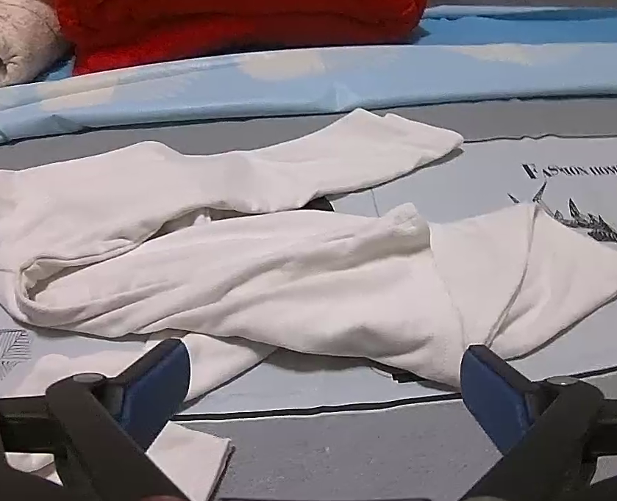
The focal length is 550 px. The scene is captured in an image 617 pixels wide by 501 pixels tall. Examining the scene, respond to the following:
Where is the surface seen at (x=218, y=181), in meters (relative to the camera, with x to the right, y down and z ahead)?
(-0.089, -0.067, 0.532)

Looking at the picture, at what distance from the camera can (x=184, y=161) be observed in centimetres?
54.0

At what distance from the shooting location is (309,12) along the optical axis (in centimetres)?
81.0

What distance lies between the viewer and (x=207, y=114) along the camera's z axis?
69.0 centimetres

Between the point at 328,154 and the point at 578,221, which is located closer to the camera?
the point at 578,221

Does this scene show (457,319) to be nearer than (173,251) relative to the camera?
Yes

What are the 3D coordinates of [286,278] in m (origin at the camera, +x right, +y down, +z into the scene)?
(-0.016, 0.020, 0.395)

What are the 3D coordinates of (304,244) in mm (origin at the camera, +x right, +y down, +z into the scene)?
(-3, -4, 405)

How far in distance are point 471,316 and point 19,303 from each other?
357mm

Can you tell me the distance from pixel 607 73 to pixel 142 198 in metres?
0.68

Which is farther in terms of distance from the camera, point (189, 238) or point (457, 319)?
point (189, 238)

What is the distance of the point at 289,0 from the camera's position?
786 millimetres

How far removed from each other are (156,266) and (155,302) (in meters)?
0.03

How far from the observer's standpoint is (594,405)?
0.08 m

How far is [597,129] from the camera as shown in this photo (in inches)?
24.70

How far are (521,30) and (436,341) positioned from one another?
0.80 metres

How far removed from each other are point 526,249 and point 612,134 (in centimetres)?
29.2

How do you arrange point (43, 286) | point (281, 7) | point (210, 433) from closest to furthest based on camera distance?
point (210, 433), point (43, 286), point (281, 7)

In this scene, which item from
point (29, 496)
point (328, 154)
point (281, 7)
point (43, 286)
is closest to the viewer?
point (29, 496)

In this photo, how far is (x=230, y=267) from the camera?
1.316ft

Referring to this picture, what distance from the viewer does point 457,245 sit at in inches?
18.56

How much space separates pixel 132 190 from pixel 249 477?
287 millimetres

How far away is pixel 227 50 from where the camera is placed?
83.9 cm
